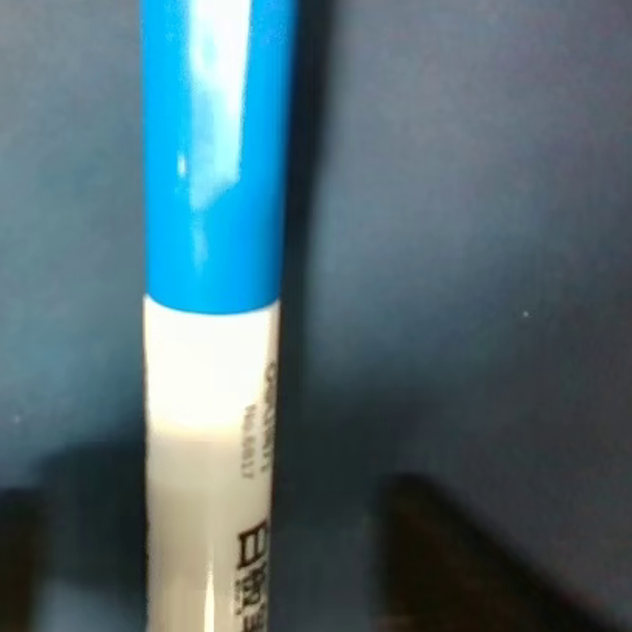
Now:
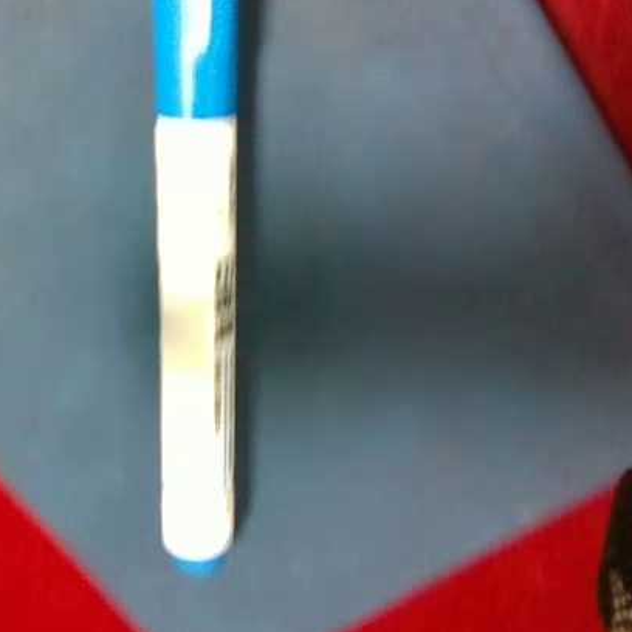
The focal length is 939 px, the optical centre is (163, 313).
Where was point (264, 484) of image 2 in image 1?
out of view
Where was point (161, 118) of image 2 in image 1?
[155, 305]
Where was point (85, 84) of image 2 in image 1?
[37, 235]
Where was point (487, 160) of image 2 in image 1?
out of view
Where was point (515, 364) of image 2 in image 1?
out of view
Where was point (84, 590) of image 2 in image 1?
out of view
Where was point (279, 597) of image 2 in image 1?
out of view
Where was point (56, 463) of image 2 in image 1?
out of view
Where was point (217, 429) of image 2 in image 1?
out of view
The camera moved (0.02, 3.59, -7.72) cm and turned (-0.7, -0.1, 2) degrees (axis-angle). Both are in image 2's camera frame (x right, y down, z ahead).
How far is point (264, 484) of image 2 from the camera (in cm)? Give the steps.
In image 1: out of view, so can't triangulate
Depth by eye ≈ 23.1 cm
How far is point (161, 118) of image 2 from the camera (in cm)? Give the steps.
In image 1: (155, 305)
Lens distortion: small
Corrected for the turn = (155, 305) rotated by (0.7, 0.1, -2) degrees = (156, 294)
Shift in y = 294 − 118 = 176 px
Pixels from centre = 294 − 313 = -19 px
Depth = (focal length × move down − pixels from centre × move ahead) ÷ shift = (939 × 3.59 − (-19) × (-7.72)) ÷ 176 = (3371.01 − 146.68) ÷ 176 = 3224.33 ÷ 176 = 18.3 cm
